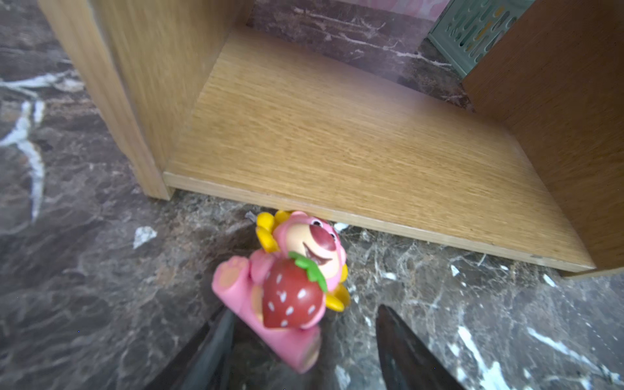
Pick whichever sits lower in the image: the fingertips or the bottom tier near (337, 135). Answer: the fingertips
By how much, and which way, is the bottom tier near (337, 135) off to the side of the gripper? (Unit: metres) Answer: right by 0.022 metres
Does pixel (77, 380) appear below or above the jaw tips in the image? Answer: below
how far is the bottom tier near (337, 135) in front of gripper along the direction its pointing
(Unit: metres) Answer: 0.090 metres
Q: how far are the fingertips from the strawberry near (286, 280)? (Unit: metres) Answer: 0.033 metres
